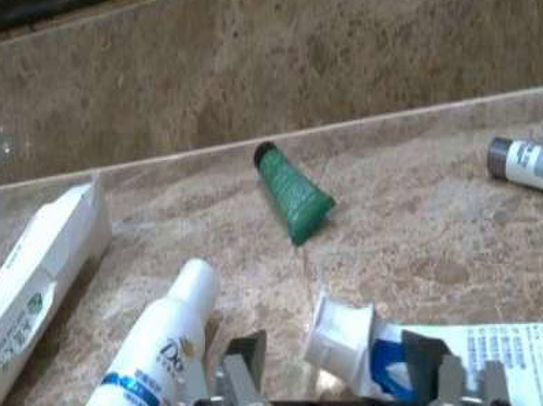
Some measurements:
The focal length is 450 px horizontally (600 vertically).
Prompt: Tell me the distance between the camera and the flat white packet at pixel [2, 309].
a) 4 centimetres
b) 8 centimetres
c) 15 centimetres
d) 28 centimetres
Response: d

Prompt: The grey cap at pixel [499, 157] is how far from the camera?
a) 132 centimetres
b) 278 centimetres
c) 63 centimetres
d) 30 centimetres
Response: d

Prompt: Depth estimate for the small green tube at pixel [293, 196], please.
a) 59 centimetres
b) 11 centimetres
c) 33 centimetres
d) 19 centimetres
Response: c

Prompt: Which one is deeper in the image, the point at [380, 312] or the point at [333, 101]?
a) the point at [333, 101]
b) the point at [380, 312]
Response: a

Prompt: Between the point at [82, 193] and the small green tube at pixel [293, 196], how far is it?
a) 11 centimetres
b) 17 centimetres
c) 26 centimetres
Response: b

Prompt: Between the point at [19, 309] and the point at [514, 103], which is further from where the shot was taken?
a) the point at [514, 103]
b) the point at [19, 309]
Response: a

